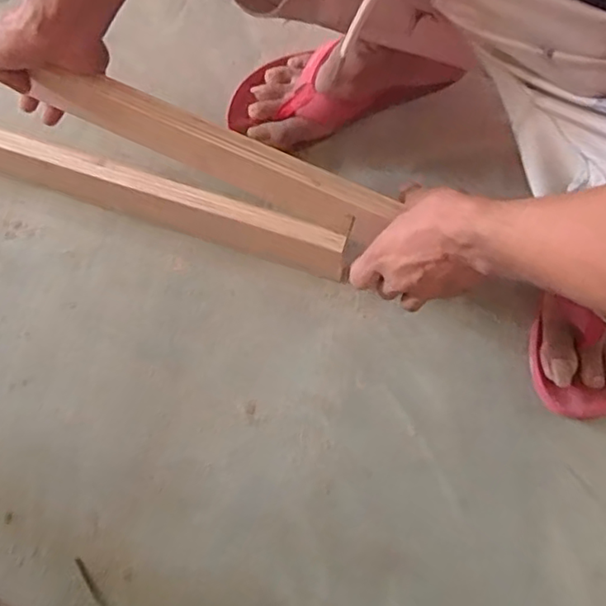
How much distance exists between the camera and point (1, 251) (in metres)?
0.625

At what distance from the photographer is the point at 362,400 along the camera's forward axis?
57.2cm

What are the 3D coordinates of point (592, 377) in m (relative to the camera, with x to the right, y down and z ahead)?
(0.258, 0.067, 0.546)

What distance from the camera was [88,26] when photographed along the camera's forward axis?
0.428 meters

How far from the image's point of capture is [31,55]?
0.456 metres

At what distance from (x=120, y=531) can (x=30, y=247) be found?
300 mm

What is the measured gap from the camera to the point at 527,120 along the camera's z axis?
39.2cm

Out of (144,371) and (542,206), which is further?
(144,371)

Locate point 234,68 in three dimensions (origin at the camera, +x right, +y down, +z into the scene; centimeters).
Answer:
(-7.9, -26.8, 68.8)

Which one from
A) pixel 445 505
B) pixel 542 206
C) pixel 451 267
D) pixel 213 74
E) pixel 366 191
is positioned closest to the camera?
pixel 542 206

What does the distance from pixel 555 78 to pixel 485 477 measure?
0.348 metres

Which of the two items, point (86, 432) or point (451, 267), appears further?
point (86, 432)

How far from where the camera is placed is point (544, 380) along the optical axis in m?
0.553

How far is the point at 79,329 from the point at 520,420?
16.98 inches

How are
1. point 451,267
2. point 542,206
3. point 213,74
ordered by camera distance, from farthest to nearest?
point 213,74, point 451,267, point 542,206

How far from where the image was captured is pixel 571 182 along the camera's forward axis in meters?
0.376

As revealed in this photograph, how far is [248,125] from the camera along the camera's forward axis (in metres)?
0.640

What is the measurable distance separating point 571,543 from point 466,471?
105 millimetres

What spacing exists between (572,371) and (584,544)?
0.488 feet

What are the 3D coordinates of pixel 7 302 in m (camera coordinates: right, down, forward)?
(-0.299, 0.000, 0.606)

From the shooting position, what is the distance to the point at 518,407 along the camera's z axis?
1.849 feet

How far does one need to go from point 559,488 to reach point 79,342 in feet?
1.538

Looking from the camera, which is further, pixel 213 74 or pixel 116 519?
pixel 213 74
